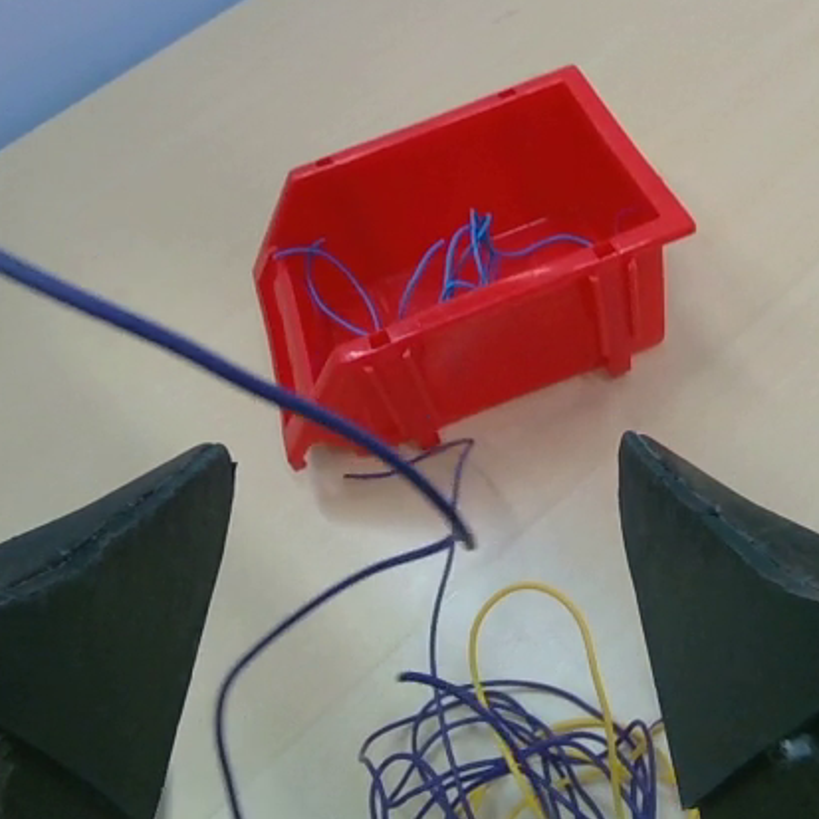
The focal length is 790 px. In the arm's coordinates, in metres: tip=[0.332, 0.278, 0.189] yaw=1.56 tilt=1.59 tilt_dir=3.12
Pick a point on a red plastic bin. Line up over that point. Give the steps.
Red plastic bin: pixel (536, 153)
Going straight down, the gripper lands at: (534, 713)
Error right in the picture ≈ 0.027 m
Error up in the picture ≈ 0.234 m
Picture right, in the arm's axes = (cos(yaw), sin(yaw)) = (cos(1.56), sin(1.56)) = (0.011, 1.000)
Picture up, in the arm's axes = (-sin(yaw), cos(yaw)) = (-1.000, 0.011)
Move = error right × picture right + error up × picture up = 0.027 × (0.011, 1.000) + 0.234 × (-1.000, 0.011) = (-0.234, 0.030) m
New position = tip + move = (0.332, 0.278) + (-0.234, 0.030) = (0.098, 0.308) m
Distance to move = √((-0.234)² + 0.030²) = 0.236 m
Lined up to begin with (within 0.02 m)? 0.236 ≥ 0.02, so no
